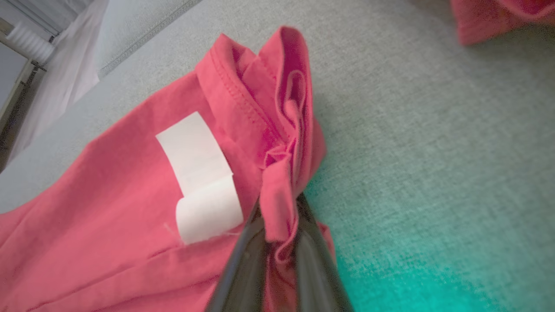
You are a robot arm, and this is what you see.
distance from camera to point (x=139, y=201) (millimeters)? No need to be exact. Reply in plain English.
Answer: Close to 115 mm.
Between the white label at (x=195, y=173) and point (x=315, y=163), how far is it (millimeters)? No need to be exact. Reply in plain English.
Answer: Roughly 57 mm.
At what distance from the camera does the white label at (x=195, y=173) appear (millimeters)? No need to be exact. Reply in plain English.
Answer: It's about 103 mm away.
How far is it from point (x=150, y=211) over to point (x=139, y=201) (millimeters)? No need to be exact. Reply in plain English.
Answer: My estimate is 11 mm.
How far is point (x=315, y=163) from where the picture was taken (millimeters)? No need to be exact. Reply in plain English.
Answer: About 92 mm from the camera.
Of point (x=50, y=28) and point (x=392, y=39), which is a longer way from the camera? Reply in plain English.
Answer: The farther one is point (x=50, y=28).
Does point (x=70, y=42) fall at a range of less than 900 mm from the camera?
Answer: no
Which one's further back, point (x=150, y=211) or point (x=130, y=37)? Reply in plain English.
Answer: Point (x=130, y=37) is more distant.
